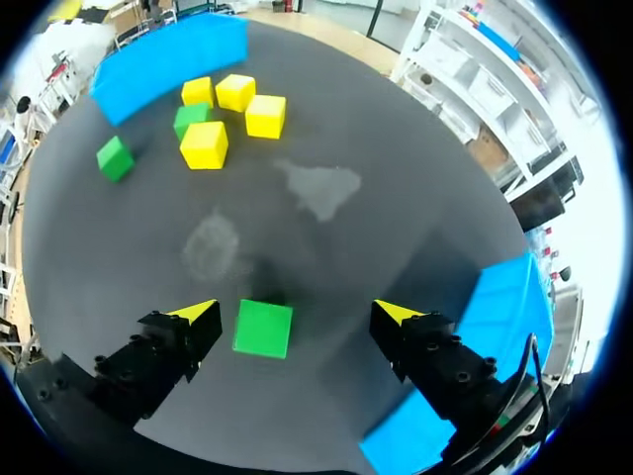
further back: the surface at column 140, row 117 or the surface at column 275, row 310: surface at column 140, row 117
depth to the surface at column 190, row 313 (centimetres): 8.0
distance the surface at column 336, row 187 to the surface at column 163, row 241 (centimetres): 14.7
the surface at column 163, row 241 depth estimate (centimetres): 13.7
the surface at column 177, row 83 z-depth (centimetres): 18.9
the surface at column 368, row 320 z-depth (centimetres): 13.8
